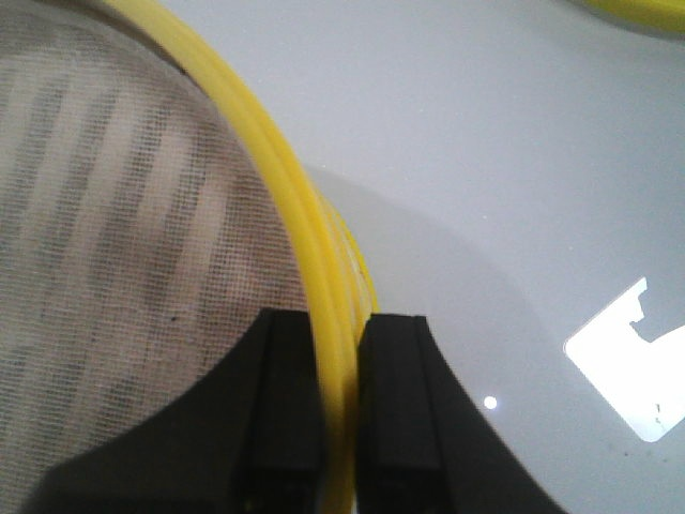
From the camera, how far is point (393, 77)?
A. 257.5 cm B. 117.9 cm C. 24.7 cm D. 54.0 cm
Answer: C.
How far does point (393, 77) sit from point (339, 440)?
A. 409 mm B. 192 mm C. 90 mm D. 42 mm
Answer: B.
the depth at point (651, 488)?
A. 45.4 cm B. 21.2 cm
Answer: B.
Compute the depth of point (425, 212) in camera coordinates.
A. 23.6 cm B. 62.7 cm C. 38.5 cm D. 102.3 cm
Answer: A.
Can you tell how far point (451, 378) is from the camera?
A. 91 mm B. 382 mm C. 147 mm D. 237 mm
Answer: A.
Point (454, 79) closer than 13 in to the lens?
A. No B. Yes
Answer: B.
